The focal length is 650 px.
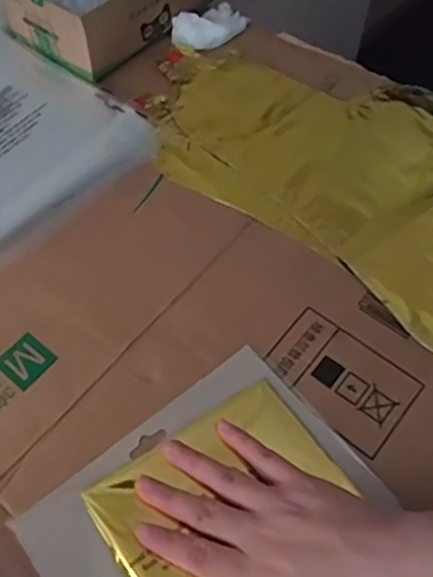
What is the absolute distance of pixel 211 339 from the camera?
0.466 m

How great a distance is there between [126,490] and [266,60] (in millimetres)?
427

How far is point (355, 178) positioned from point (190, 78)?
18.3 centimetres

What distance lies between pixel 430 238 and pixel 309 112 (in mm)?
149

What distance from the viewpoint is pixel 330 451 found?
432 mm

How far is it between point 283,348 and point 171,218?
0.136 meters

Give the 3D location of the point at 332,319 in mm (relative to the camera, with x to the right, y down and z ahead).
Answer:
(81, 21, 482)

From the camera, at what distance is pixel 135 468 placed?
1.357ft

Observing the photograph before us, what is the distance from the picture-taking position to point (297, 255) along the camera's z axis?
50.7 cm

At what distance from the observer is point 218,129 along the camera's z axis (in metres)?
0.573

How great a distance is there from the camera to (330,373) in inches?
18.17

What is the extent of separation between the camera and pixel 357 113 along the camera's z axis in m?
0.577

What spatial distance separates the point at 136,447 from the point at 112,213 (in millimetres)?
190

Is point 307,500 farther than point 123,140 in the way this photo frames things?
No

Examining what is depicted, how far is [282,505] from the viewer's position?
0.391m

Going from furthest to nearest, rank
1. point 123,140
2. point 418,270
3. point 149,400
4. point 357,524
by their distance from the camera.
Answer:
point 123,140 > point 418,270 > point 149,400 > point 357,524

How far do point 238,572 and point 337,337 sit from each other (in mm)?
175

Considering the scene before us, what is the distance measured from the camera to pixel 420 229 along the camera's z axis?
525mm

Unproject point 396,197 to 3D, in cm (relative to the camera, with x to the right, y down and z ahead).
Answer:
(14.2, -7.4, 54.0)

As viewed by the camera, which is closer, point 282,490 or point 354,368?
point 282,490

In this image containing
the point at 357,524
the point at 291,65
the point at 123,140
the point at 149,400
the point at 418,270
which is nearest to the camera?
the point at 357,524

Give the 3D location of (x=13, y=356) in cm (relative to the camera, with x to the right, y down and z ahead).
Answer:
(-14.5, 4.8, 45.4)

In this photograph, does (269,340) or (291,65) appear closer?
(269,340)
